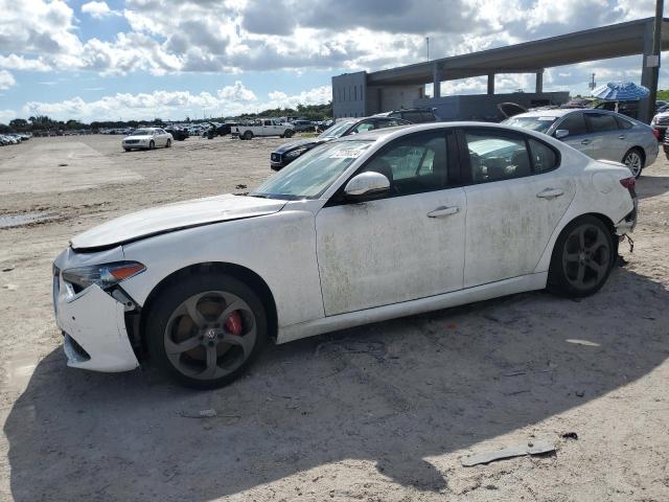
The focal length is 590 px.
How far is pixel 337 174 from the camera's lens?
4.42 meters

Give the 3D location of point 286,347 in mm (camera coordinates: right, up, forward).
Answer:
(-368, -748, 4586)

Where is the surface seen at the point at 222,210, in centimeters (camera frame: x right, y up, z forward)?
(-80, 29, 422)

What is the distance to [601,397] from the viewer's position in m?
3.64

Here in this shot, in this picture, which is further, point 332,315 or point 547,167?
point 547,167

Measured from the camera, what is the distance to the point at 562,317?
4930 mm

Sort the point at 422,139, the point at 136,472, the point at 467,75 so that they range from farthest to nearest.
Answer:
1. the point at 467,75
2. the point at 422,139
3. the point at 136,472

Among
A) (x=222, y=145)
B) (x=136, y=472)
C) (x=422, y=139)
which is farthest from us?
(x=222, y=145)

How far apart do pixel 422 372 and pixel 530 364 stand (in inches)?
30.0

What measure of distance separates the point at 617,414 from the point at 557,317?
1565mm

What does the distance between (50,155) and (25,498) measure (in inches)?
1624

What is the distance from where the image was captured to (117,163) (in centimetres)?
2833

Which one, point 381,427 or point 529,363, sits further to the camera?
point 529,363

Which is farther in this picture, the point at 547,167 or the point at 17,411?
the point at 547,167

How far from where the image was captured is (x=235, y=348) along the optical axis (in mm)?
3996

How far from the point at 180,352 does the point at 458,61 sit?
4933 cm

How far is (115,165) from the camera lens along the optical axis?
26859 mm

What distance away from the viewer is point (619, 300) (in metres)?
5.25

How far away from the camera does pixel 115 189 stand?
16.4 meters

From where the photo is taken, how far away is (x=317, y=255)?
411 cm

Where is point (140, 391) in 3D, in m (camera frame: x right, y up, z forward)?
(-1.31, -0.95, 3.99)

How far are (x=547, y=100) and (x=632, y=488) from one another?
5282 centimetres

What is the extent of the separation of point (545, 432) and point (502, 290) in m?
1.76
